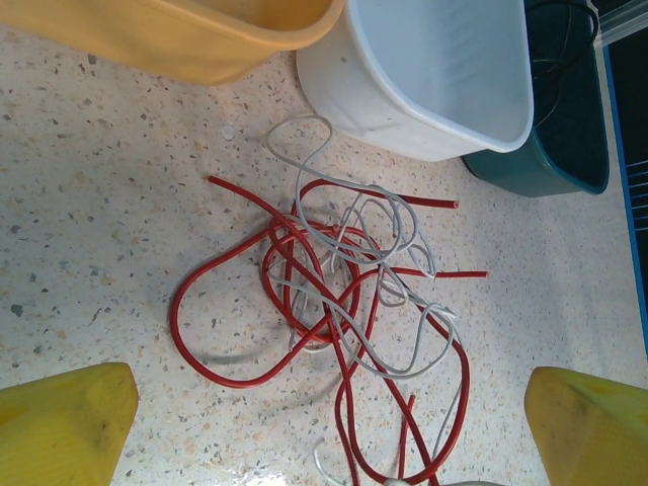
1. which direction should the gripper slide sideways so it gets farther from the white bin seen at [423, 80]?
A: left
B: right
A
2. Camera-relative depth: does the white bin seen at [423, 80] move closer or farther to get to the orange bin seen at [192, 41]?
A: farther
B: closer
B
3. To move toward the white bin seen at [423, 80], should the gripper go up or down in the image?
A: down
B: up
B
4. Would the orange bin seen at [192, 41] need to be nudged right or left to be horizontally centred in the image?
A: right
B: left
A
